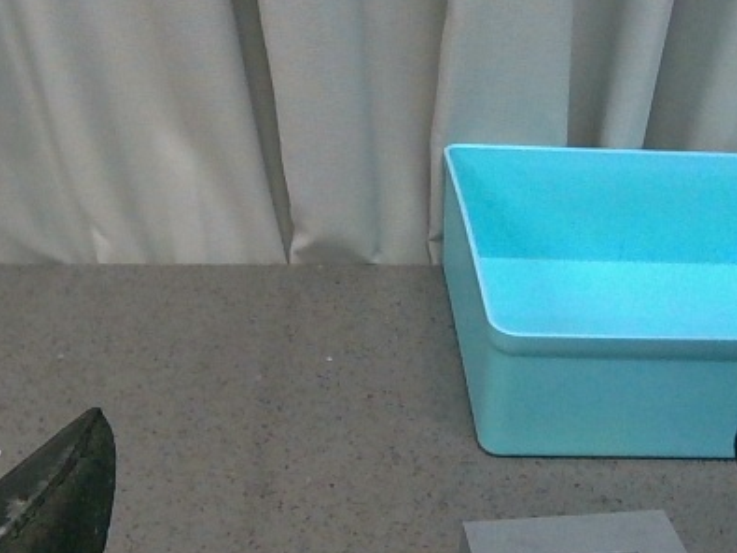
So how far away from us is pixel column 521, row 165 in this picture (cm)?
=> 59.0
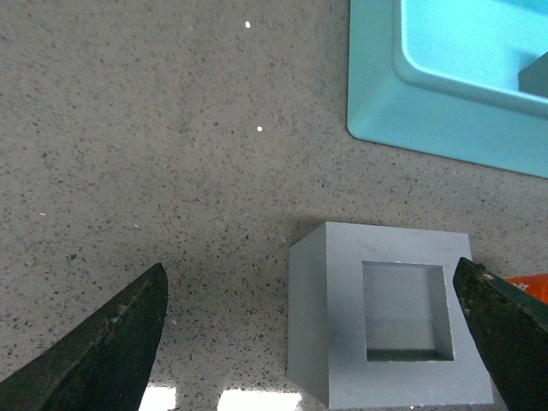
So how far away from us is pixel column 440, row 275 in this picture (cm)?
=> 19.1
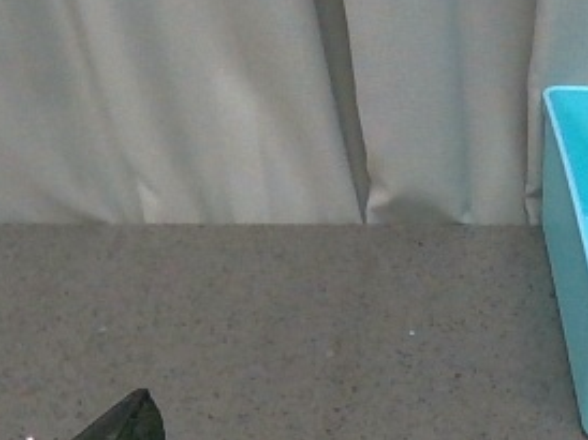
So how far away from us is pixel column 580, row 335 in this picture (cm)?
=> 43.8
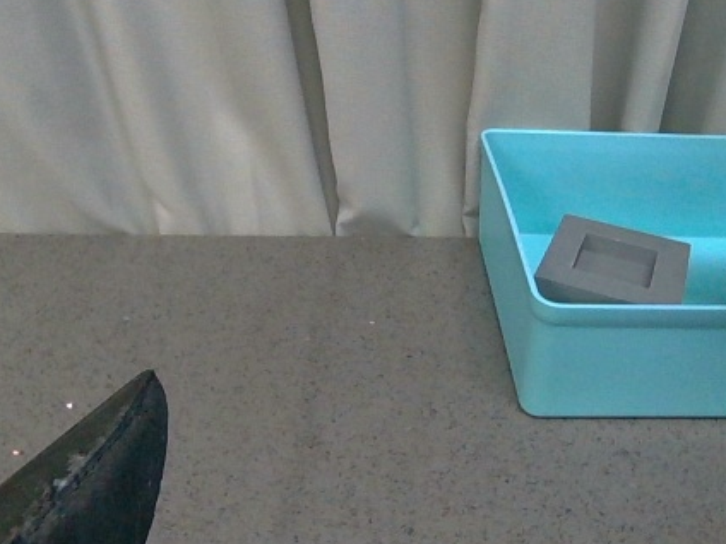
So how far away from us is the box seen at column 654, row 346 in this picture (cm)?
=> 39.9
